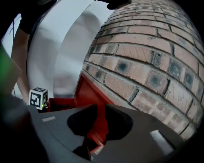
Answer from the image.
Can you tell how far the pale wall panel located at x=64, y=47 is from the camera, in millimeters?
Approximately 215 millimeters.
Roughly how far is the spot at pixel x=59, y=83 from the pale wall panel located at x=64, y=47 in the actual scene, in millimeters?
Best guess: 242 millimeters.
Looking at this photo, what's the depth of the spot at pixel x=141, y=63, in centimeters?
I'd say 10.5 centimeters.
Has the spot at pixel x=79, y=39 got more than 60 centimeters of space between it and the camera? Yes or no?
no
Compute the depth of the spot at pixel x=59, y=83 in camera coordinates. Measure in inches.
Around 11.1 inches.
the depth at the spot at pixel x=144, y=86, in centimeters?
It's 9.8 centimeters away.
